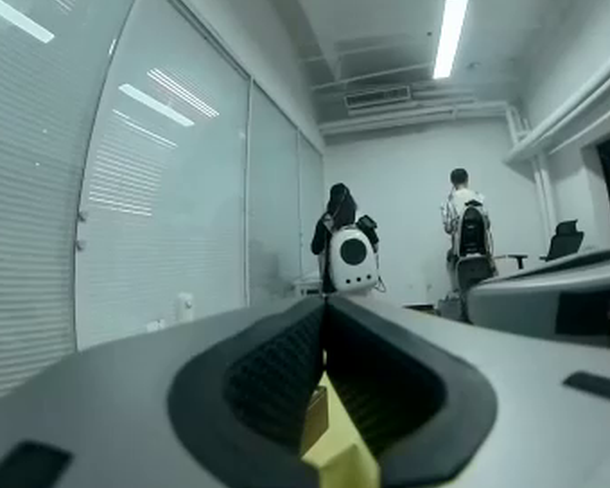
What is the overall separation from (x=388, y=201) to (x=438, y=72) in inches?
73.14

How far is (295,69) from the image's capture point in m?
2.65

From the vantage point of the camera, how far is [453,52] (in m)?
1.94

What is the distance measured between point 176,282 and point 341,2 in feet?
9.10

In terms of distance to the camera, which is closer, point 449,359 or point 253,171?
point 449,359

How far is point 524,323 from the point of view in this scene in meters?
0.10

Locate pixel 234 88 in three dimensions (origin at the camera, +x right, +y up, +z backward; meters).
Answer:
(-0.497, 1.014, -1.583)

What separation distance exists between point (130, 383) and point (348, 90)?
12.767 feet

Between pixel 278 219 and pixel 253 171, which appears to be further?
pixel 278 219

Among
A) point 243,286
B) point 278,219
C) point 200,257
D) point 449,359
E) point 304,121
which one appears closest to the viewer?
point 449,359

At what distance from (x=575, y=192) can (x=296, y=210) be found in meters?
3.35

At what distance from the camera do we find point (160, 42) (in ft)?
3.15

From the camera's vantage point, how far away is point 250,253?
1.81m

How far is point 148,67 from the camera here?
931mm

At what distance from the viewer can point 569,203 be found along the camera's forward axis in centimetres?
252.0

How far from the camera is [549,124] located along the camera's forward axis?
6.925 feet

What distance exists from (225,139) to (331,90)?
8.006 ft

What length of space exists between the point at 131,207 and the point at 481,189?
3.94 m

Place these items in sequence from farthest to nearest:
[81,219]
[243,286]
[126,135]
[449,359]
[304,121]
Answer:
1. [304,121]
2. [243,286]
3. [126,135]
4. [81,219]
5. [449,359]

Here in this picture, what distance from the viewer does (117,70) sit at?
0.80 metres

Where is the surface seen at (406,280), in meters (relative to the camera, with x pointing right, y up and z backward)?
(1.362, -0.539, -3.637)

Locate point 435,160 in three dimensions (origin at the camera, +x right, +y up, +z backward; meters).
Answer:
(1.860, 1.121, -3.464)

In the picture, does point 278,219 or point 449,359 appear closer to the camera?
point 449,359
